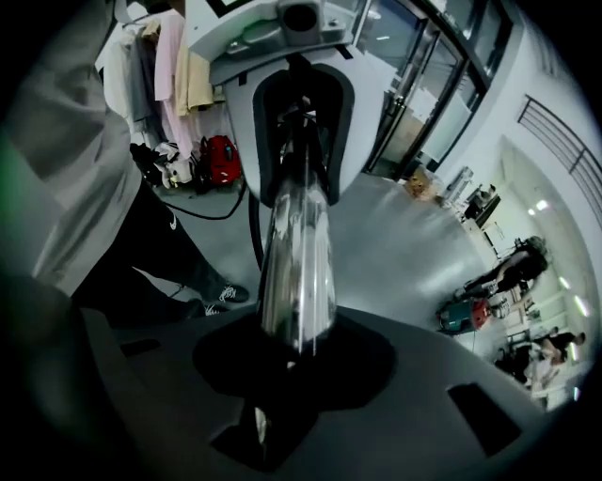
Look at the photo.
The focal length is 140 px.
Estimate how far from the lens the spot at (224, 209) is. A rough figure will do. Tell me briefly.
Seen from the camera, the spot at (224, 209) lies at a depth of 116 centimeters.
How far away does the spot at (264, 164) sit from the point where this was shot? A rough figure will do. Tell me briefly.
The distance between the lens and the spot at (264, 164) is 9 centimeters.
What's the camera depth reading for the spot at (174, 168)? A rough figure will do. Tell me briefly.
From where the picture was taken, the spot at (174, 168) is about 91 centimeters away.
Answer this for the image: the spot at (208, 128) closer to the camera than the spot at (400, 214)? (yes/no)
Yes
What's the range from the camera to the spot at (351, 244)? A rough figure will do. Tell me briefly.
The range from the camera to the spot at (351, 244) is 120 centimeters.
